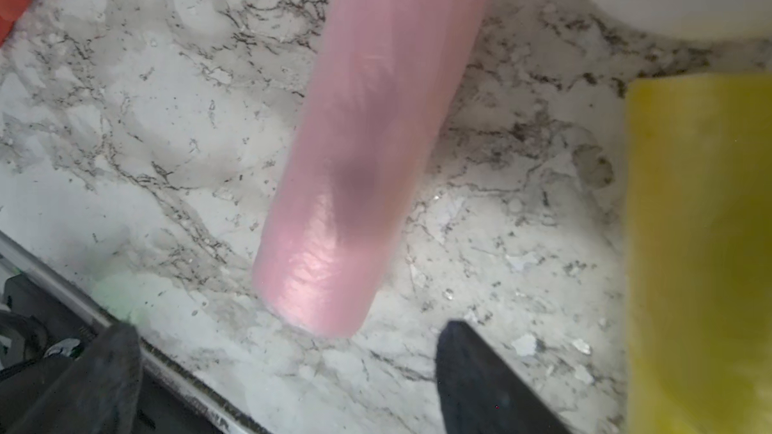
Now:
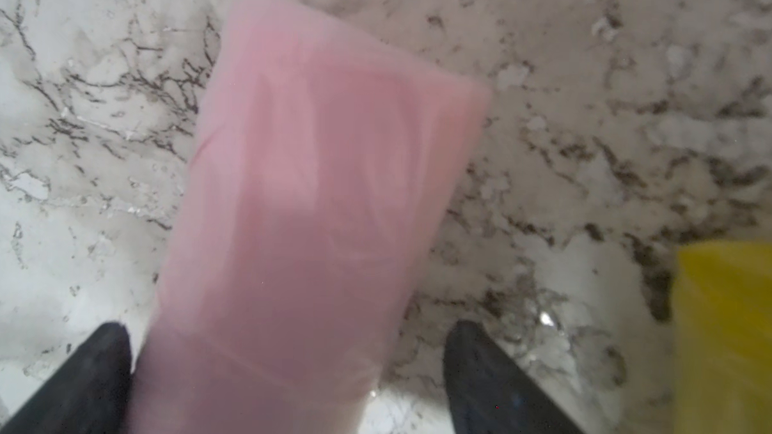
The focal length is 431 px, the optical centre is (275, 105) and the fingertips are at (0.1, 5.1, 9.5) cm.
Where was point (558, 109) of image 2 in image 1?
out of view
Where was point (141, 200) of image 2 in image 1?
[288, 80]
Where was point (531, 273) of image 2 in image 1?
[546, 109]
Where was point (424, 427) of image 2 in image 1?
[470, 218]
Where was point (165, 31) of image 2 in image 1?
out of view
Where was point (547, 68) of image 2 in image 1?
out of view
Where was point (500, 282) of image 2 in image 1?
[524, 117]
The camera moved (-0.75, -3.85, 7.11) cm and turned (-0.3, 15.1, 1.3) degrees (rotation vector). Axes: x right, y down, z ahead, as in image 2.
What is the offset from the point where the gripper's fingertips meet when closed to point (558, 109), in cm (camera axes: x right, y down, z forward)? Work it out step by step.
Same point in image 1: out of view, so can't triangulate
Depth ≈ 9.9 cm
Right of the camera = (x - centre x) * depth / focal length = (558 - 275) * 9.9 / 431 = 6.5 cm
Down from the camera = (y - centre y) * depth / focal length = (109 - 105) * 9.9 / 431 = 0.1 cm
Offset = (right, down, depth) - fingertips = (6.5, 0.1, 9.9) - (0.1, 5.1, 9.5) = (6.4, -5.0, 0.4) cm
If I closed now, would that point be between the fingertips? no
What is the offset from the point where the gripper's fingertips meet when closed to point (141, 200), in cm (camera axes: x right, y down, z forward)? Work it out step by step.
Same point in image 1: (288, 80)
Lens distortion: small
Without the rotation = (288, 80) rotated by (0.3, -15.1, -1.3) degrees = (172, 78)
Disparity in y = 78 - 200 = -122 px
Pixels from centre = 78 - 105 = -27 px
Depth = (focal length * move down - pixels from centre * move ahead) / disparity = (431 * (-3.85) - (-27) * 7.11) / (-122) = (-1659.35 - (-191.97)) / (-122) = -1467.38 / (-122) = 12.0 cm
Right of the camera = (x - centre x) * depth / focal length = (141 - 275) * 12.0 / 431 = -3.7 cm
Down from the camera = (y - centre y) * depth / focal length = (200 - 105) * 12.0 / 431 = 2.6 cm
Offset = (right, down, depth) - fingertips = (-3.7, 2.6, 12.0) - (0.1, 5.1, 9.5) = (-3.8, -2.5, 2.5) cm
If I closed now, would that point be between the fingertips? no
